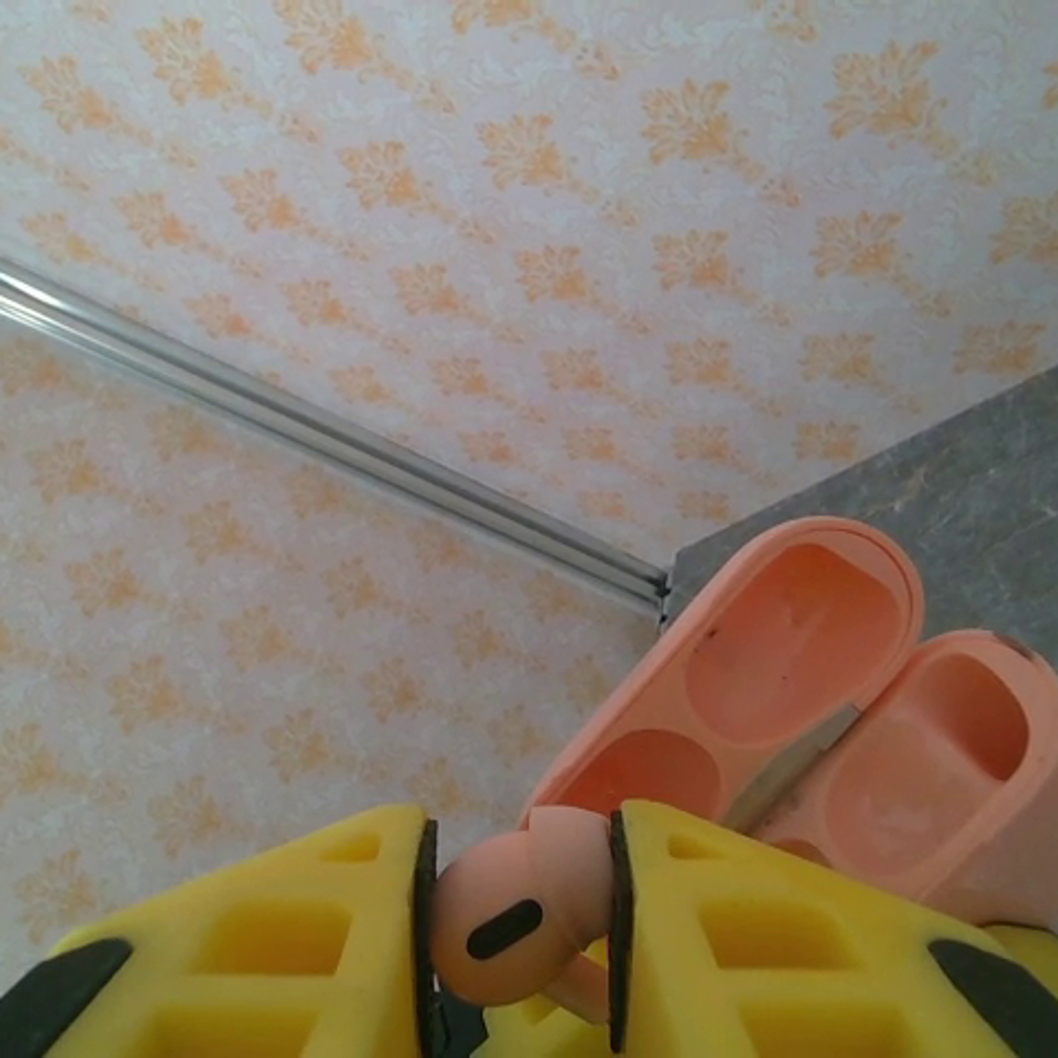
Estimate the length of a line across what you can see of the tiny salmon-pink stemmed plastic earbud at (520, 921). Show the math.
True span ≈ 1.6 cm
Edge pixels: (518, 998), (524, 827)
Span in pixels = √((524 - 518)² + (998 - 827)²) = 171 px
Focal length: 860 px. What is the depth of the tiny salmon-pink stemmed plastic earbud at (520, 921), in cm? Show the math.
Distance = focal length · true span / span in pixels = 860 · 1.6 / 171 = 8.0 cm
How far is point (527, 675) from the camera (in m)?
0.816
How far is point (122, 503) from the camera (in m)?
0.687
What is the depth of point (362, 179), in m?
0.531
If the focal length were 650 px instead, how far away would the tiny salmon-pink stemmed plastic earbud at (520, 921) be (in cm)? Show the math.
Distance = focal length · true span / span in pixels = 650 · 1.6 / 171 = 6.1 cm
